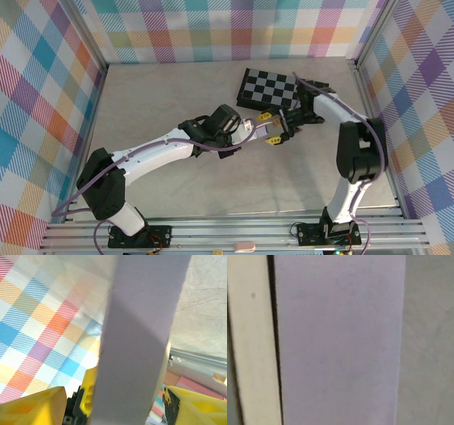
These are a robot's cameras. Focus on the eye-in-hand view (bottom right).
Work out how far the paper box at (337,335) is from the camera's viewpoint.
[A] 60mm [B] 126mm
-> [A]
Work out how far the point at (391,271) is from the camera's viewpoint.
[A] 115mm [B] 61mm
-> [B]
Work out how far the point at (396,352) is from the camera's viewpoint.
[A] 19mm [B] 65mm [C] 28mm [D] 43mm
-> [B]
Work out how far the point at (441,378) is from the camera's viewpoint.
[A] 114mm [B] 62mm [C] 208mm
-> [C]
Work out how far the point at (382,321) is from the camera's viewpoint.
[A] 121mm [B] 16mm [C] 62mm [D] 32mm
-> [C]
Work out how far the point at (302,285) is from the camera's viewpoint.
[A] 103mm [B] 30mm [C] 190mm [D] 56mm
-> [D]
